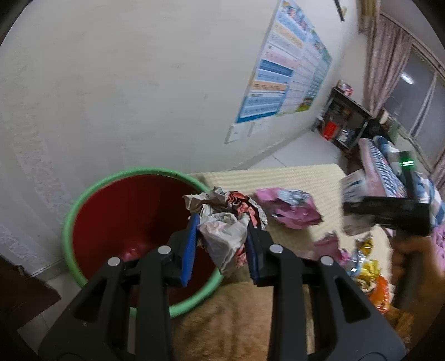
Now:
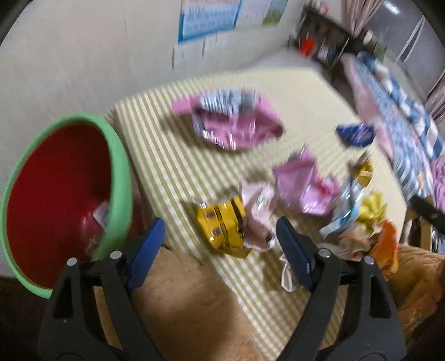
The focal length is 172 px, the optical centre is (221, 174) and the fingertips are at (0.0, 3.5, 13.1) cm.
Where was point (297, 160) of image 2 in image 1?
[328, 239]
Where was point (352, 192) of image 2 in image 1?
[357, 259]
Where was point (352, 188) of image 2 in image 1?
[358, 256]
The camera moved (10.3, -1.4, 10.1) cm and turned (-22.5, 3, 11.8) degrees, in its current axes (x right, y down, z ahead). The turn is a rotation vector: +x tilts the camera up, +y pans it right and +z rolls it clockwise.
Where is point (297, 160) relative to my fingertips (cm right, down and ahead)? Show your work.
In image 1: (328, 239)
Lens distortion: too large to triangulate
Depth: about 17.1 cm
Right of the camera: about 8.1 cm
Down from the camera: about -1.5 cm
From the fingertips = (right, down, depth) - fingertips = (8.1, -1.5, 17.1) - (0.0, 3.5, 13.1) = (8.1, -5.0, 4.0) cm
If I closed now, would that point be between the fingertips? no
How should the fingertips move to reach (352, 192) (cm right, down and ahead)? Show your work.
In image 1: (357, 259)
Lens distortion: too large to triangulate
Depth: about 16.2 cm
Right of the camera: about 15.7 cm
Down from the camera: about 2.1 cm
From the fingertips = (right, down, depth) - fingertips = (15.7, 2.1, 16.2) - (0.0, 3.5, 13.1) = (15.7, -1.4, 3.1) cm
If I closed now, would that point be between the fingertips? no
